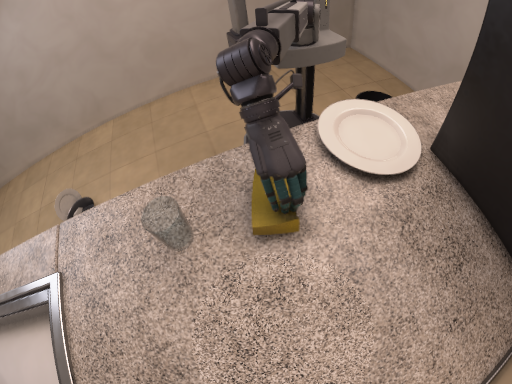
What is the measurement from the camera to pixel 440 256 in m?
0.358

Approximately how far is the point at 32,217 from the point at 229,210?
243.7 cm

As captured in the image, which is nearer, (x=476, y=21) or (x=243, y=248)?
(x=243, y=248)

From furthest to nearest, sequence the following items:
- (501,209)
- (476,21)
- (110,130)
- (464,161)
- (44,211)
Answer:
1. (110,130)
2. (44,211)
3. (476,21)
4. (464,161)
5. (501,209)

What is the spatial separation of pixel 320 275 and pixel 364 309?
0.094 m

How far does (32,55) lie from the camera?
53.09 inches

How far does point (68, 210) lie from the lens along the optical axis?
1.535m

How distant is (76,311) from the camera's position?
1.196 ft

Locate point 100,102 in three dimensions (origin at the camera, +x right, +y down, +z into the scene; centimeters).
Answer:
(-161.6, -93.0, 209.5)

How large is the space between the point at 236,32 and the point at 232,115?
3.595 ft

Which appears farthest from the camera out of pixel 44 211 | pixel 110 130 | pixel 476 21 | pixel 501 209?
pixel 110 130

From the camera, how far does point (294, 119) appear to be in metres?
1.563

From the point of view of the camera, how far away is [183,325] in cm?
35.0

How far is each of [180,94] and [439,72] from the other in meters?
2.607

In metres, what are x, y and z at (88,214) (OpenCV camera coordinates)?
(-0.402, 0.054, 0.496)

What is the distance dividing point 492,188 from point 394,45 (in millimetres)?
2513

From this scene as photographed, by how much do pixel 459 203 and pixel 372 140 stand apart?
25.2cm

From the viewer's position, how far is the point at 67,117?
2010 mm

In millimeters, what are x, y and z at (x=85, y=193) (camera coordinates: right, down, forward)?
(-1445, 13, 1748)

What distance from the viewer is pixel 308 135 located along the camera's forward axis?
1.826 ft

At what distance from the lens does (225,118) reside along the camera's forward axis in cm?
203.3

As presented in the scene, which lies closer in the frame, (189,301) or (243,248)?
(189,301)

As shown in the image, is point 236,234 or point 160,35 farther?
point 160,35
